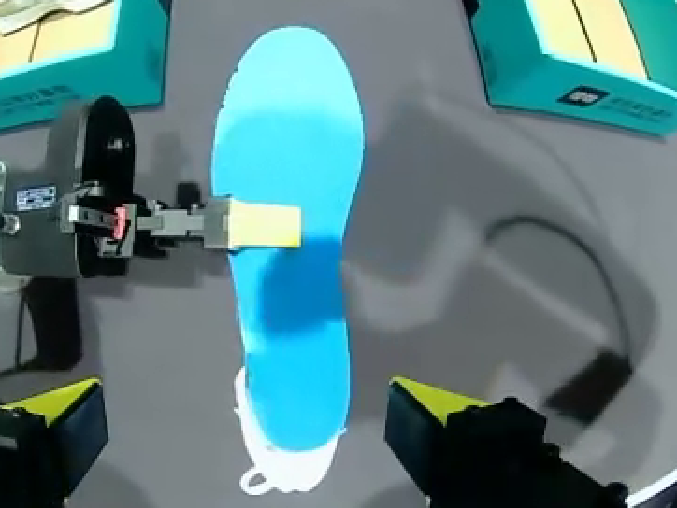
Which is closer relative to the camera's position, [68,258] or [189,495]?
[68,258]

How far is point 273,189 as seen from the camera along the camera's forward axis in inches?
8.50

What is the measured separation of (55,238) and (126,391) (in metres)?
0.311

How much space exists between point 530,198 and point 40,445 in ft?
1.651

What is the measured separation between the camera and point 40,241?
172 mm

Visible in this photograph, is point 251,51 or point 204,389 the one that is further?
point 204,389

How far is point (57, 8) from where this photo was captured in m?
0.378

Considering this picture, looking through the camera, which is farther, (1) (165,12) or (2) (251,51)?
(1) (165,12)

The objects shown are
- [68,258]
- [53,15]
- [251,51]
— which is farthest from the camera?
[53,15]

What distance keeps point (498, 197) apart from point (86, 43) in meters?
0.563

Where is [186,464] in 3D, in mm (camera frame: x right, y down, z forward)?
(-174, 264, 413)

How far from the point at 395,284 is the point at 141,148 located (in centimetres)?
33.2

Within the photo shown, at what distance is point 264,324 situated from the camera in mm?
211

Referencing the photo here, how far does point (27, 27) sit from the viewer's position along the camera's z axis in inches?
15.21

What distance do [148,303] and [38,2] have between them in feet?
1.498

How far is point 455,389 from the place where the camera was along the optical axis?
1.441ft

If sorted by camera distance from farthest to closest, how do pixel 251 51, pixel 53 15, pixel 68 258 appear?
pixel 53 15, pixel 251 51, pixel 68 258

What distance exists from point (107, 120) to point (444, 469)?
0.777 ft

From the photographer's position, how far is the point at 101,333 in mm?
406

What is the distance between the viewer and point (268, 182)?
21.6cm

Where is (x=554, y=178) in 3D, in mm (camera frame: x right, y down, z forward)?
(284, -92, 451)

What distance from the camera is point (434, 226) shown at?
43.7 centimetres

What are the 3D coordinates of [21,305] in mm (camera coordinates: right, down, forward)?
(-409, 73, 395)
